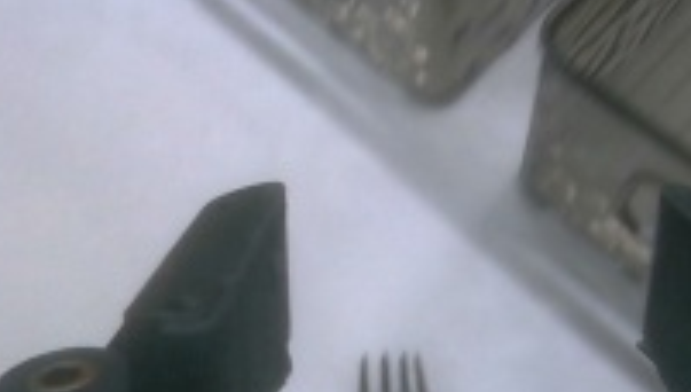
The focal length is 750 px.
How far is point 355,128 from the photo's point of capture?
24.5 cm

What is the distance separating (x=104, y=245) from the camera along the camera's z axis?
0.240 m

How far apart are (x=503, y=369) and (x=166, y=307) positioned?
0.156 meters

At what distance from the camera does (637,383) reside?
0.204 meters

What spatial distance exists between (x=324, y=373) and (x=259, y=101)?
9.3 centimetres

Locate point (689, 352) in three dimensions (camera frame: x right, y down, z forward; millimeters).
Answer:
(40, 18, 85)

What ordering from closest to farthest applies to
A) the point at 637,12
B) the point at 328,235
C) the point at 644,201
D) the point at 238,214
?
the point at 238,214 → the point at 644,201 → the point at 637,12 → the point at 328,235

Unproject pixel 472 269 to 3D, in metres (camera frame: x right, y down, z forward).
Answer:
(0.038, 0.022, 0.222)

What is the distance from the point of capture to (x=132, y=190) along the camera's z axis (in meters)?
0.246

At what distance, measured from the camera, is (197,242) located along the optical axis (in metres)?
0.085

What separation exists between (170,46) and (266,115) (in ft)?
0.151

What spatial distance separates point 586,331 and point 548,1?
0.360 ft

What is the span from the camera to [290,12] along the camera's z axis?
26.5 centimetres

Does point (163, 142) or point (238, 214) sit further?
point (163, 142)

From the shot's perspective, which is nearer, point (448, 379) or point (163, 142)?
point (448, 379)

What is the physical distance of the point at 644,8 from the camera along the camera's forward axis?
0.688 feet

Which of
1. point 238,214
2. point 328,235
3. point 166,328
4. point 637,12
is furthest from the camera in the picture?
point 328,235

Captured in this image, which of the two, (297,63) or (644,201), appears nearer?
(644,201)

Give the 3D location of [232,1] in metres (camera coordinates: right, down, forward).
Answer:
(-0.040, -0.070, 0.270)

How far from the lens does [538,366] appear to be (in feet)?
0.687

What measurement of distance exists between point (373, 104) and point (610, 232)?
0.088 metres

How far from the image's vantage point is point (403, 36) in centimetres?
21.3
